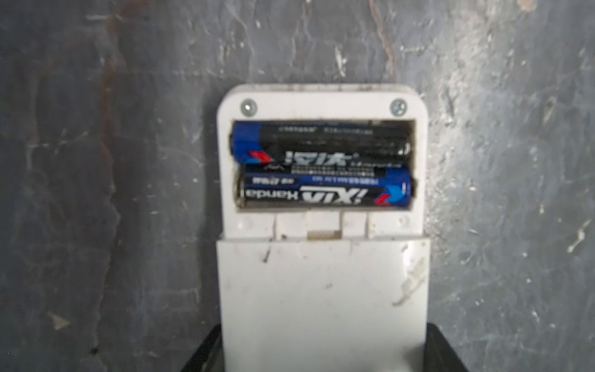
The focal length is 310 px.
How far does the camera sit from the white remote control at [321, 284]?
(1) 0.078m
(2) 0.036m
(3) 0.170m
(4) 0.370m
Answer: (1) 0.078m
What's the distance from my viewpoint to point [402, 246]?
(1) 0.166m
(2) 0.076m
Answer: (2) 0.076m
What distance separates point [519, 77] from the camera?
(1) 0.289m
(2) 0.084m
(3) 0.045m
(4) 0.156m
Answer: (2) 0.084m
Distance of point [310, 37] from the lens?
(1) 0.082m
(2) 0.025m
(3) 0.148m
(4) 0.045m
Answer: (1) 0.082m
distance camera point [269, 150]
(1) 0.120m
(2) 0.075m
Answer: (2) 0.075m
